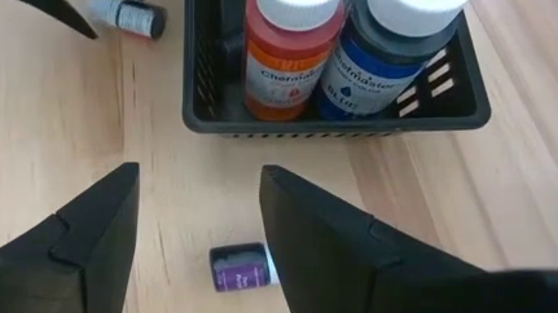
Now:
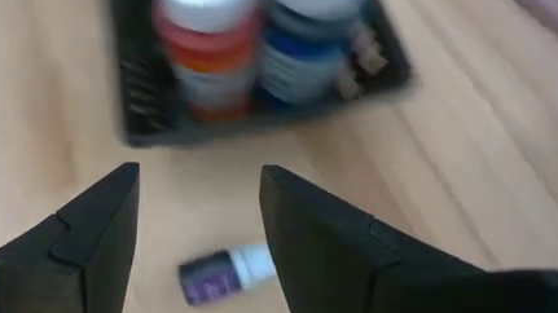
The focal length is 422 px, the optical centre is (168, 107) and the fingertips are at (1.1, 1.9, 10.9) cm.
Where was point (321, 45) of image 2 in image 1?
[398, 63]
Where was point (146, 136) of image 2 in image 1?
[201, 121]
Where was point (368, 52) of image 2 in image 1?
[437, 75]
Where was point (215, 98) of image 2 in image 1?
[276, 96]
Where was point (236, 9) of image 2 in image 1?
[322, 12]
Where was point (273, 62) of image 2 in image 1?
[344, 71]
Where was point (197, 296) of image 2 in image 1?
[226, 284]
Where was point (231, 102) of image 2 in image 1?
[290, 102]
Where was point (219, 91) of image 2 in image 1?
[282, 89]
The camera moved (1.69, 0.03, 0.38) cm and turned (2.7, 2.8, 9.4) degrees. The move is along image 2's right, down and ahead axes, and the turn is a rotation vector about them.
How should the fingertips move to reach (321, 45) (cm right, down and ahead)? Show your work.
Match in image 1: (398, 63)
Lens distortion: small
Without the rotation = (398, 63) rotated by (-2.7, -2.8, -9.4) degrees = (363, 50)
Disparity in x = 363 − 321 = 42 px
Pixels from centre = 363 − 168 = 195 px
Depth = (focal length × move right − pixels from centre × move ahead) / disparity = (422 × 1.69 − 195 × 0.38) / 42 = (713.18 − 74.1) / 42 = 639.08 / 42 = 15.2 cm
Right of the camera = (x − centre x) × depth / focal length = (321 − 168) × 15.2 / 422 = 5.5 cm
Down from the camera = (y − centre y) × depth / focal length = (45 − 107) × 15.2 / 422 = -2.2 cm
Offset = (right, down, depth) − fingertips = (5.5, -2.2, 15.2) − (1.1, 1.9, 10.9) = (4.4, -4.1, 4.3) cm
Between the fingers? no
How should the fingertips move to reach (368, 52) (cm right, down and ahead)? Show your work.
Match in image 1: (437, 75)
Lens distortion: small
Without the rotation = (437, 75) rotated by (-2.7, -2.8, -9.4) degrees = (401, 55)
Disparity in x = 401 − 368 = 33 px
Pixels from centre = 401 − 168 = 233 px
Depth = (focal length × move right − pixels from centre × move ahead) / disparity = (422 × 1.69 − 233 × 0.38) / 33 = (713.18 − 88.54) / 33 = 624.64 / 33 = 18.9 cm
Right of the camera = (x − centre x) × depth / focal length = (368 − 168) × 18.9 / 422 = 9.0 cm
Down from the camera = (y − centre y) × depth / focal length = (52 − 107) × 18.9 / 422 = -2.5 cm
Offset = (right, down, depth) − fingertips = (9.0, -2.5, 18.9) − (1.1, 1.9, 10.9) = (7.9, -4.4, 8.0) cm
Between the fingers? no
